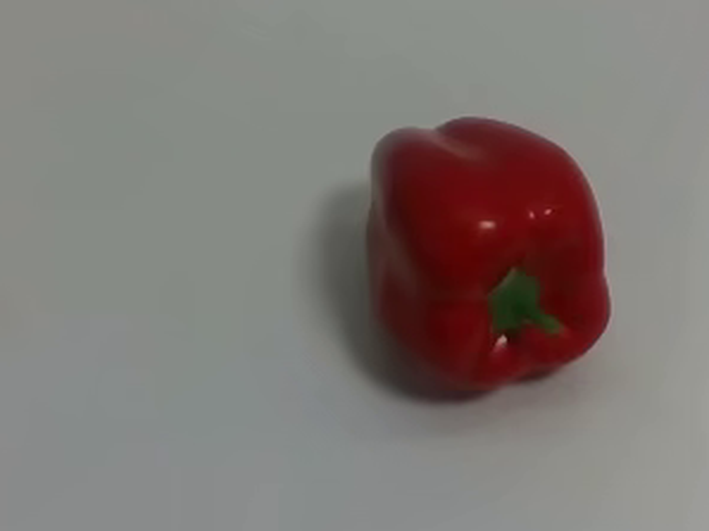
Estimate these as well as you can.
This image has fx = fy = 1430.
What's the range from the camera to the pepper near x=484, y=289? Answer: Maybe 16.8 inches.
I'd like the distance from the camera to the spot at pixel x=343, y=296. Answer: The camera is 18.8 inches from the spot at pixel x=343, y=296.
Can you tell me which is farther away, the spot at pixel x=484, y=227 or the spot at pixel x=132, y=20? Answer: The spot at pixel x=132, y=20 is more distant.
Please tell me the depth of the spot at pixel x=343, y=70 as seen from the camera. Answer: 21.5 inches.
